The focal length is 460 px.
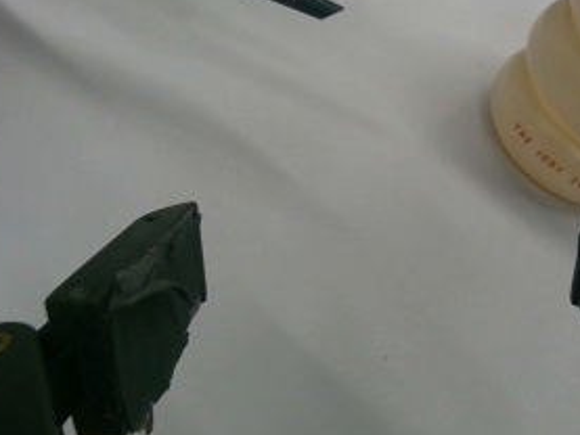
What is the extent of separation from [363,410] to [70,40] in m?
0.198

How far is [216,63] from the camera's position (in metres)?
0.222

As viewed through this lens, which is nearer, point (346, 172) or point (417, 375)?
point (417, 375)

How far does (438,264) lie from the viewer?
188mm

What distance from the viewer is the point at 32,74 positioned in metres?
0.200

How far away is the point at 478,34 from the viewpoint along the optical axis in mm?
278

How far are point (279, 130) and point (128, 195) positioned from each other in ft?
0.230

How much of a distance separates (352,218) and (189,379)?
0.288 feet

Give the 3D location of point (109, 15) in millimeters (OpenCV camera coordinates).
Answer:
(-85, -96, 225)

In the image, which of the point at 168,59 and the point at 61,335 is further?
the point at 168,59

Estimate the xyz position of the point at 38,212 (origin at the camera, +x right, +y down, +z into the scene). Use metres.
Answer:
(-0.087, -0.002, 0.171)

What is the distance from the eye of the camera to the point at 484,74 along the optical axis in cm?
25.9

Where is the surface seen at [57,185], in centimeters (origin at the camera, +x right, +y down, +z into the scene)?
(-8.4, -1.2, 17.7)

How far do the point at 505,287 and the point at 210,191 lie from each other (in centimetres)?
13.1

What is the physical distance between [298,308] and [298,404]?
1.29 inches

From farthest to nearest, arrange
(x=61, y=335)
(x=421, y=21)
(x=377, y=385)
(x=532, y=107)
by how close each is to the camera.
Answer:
(x=421, y=21)
(x=532, y=107)
(x=377, y=385)
(x=61, y=335)

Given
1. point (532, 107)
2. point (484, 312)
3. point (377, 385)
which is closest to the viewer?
point (377, 385)

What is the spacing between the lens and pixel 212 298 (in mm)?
166

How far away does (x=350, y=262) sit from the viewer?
7.13 inches

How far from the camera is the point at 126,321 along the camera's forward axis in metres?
0.070

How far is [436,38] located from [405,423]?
218 mm

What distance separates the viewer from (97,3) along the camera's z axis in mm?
228

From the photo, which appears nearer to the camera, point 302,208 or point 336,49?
point 302,208
